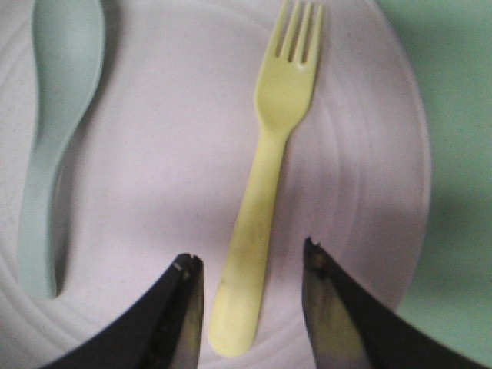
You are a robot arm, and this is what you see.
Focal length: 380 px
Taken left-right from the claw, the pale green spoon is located 0.08 metres to the left.
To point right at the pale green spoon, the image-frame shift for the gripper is up.
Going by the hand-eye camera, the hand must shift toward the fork up.
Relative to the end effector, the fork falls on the right.
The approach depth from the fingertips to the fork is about 0.07 metres.
